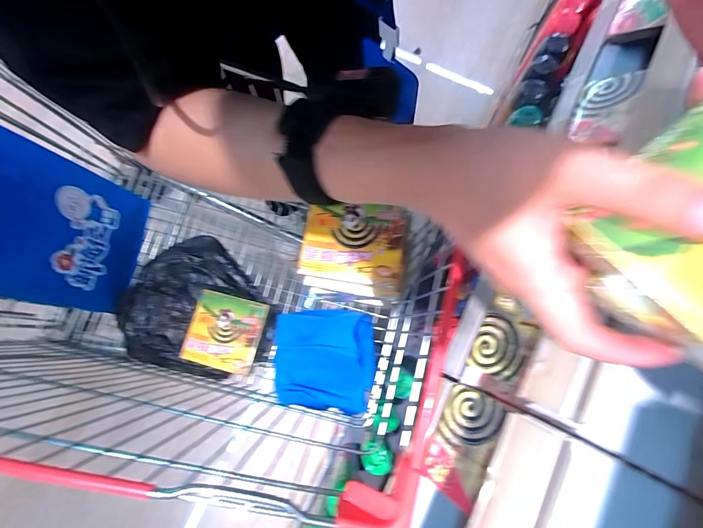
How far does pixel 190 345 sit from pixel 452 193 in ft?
2.08

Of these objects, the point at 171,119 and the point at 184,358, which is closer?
the point at 171,119

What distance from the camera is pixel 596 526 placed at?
233 mm

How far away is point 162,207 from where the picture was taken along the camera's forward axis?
2.537 feet

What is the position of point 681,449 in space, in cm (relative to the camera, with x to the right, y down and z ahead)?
(23.3, 13.1, 24.0)

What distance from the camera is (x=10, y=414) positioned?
356mm

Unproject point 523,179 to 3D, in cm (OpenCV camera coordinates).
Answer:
(7.8, -3.8, 15.4)

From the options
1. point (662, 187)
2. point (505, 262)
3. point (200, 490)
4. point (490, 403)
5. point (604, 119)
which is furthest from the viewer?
point (604, 119)

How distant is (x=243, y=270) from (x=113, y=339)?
1.043 ft

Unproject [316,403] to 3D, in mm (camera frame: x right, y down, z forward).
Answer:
(-60, 239, 582)

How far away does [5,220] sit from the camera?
0.54 metres

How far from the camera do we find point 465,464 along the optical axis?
45.6 centimetres

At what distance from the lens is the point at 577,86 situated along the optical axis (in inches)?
25.59

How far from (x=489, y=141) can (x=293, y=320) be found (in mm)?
558

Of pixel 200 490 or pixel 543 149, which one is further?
pixel 200 490

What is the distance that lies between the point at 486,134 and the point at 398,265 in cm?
31.4

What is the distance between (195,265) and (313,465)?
63.6 centimetres

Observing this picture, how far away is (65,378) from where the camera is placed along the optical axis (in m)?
0.50

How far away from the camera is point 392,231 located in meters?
0.48

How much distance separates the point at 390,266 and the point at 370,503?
269mm

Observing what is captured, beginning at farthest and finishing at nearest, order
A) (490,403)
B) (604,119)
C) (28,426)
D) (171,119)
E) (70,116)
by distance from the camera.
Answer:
(70,116), (604,119), (490,403), (28,426), (171,119)

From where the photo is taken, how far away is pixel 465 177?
16.8 cm
